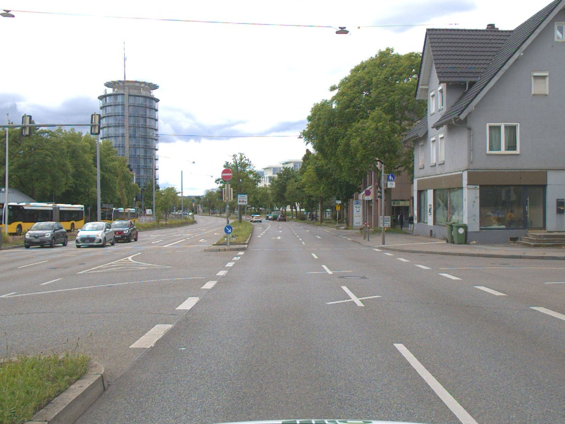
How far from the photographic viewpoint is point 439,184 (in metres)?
33.6

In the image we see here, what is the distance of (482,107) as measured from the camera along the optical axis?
28595mm

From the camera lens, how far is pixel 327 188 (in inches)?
2807

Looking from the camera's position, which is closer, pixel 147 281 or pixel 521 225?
pixel 147 281

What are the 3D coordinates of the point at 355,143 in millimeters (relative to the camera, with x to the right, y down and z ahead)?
(5609, -4971, 43392)

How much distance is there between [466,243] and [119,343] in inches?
966

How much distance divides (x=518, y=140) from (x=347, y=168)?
18025mm

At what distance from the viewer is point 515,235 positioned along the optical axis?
28.1 metres

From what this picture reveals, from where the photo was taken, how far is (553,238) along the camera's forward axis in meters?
27.1

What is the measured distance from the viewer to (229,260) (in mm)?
21490

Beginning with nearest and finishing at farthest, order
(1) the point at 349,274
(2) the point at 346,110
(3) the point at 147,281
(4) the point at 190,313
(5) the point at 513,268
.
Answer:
(4) the point at 190,313, (3) the point at 147,281, (1) the point at 349,274, (5) the point at 513,268, (2) the point at 346,110

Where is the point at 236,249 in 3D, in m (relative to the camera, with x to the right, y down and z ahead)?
(-2.15, 1.67, 26.95)

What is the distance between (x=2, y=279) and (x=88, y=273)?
2310 millimetres

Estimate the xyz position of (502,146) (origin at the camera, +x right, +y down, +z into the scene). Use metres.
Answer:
(11.12, -3.14, 28.55)

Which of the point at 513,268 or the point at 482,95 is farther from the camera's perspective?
the point at 482,95

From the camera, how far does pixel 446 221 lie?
109 ft

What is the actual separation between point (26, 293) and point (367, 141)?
112 ft

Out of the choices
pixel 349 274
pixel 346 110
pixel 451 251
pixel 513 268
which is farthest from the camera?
pixel 346 110

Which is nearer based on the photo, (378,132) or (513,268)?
(513,268)

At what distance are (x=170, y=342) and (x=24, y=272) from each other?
13511mm

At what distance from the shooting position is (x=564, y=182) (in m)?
28.6

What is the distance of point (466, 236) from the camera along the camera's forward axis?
2870cm

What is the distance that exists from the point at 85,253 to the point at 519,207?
77.7 feet
